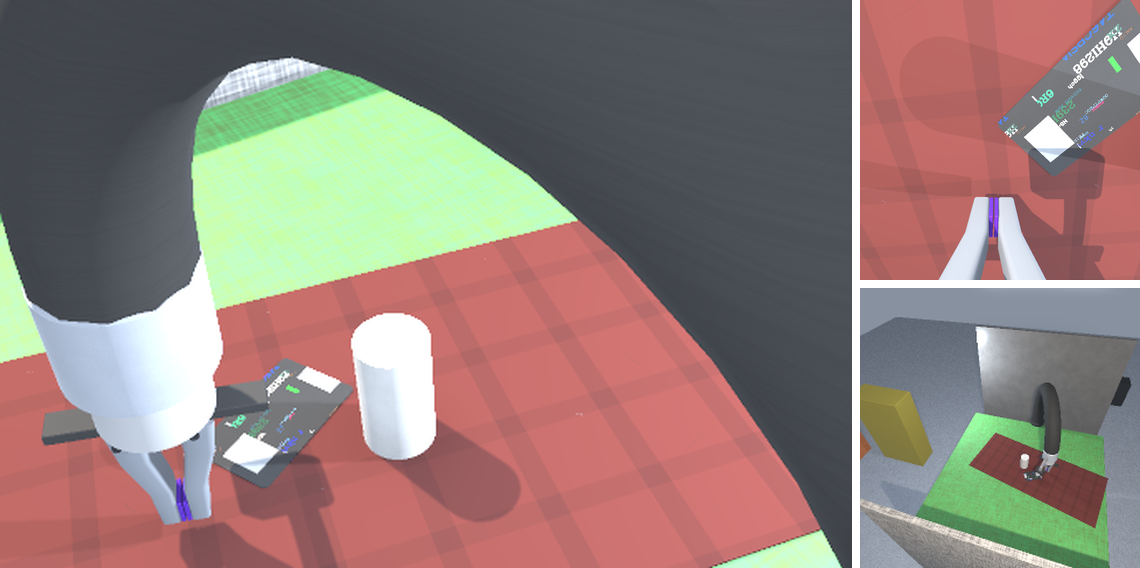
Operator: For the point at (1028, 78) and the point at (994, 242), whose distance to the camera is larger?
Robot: The point at (994, 242).
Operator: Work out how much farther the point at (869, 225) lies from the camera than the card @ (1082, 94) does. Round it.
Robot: 4 cm.
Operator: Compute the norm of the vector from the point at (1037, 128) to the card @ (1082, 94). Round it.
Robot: 3 cm.
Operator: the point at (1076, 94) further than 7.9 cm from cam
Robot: Yep.
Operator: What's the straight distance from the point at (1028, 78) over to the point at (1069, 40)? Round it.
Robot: 3 cm.
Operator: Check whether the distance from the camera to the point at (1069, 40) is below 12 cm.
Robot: Yep.
